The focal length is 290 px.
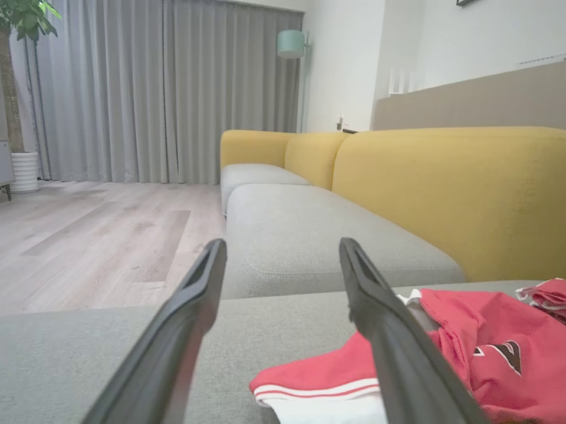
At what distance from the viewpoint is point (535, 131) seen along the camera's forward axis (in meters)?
0.69

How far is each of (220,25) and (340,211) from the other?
3.18m

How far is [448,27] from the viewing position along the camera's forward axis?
1593mm

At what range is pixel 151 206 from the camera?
92.09 inches

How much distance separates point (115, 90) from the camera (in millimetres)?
3139

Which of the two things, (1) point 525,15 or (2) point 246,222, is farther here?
(1) point 525,15

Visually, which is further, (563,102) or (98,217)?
(98,217)

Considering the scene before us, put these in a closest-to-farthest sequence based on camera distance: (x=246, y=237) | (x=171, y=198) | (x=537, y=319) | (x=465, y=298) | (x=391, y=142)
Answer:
1. (x=537, y=319)
2. (x=465, y=298)
3. (x=246, y=237)
4. (x=391, y=142)
5. (x=171, y=198)

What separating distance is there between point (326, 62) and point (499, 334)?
278.6cm

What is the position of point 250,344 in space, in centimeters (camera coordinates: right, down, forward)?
(-3.6, 14.5, 30.7)

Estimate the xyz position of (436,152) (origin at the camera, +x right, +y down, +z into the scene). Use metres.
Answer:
(0.482, -0.188, 0.911)

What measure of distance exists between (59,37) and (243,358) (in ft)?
13.03

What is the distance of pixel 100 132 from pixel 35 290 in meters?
2.70

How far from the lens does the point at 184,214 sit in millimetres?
2155

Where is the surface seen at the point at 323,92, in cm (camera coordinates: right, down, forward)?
(37.6, -112.5, 274.4)

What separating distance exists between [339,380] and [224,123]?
3.55 meters

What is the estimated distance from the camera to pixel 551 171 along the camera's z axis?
62.7 cm

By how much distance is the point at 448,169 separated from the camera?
33.17 inches

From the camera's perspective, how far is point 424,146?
97.7 cm

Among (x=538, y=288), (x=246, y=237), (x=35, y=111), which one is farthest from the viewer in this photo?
(x=35, y=111)

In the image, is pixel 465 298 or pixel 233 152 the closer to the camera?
pixel 465 298

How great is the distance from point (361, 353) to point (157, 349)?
0.730 feet

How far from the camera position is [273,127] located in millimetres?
3613
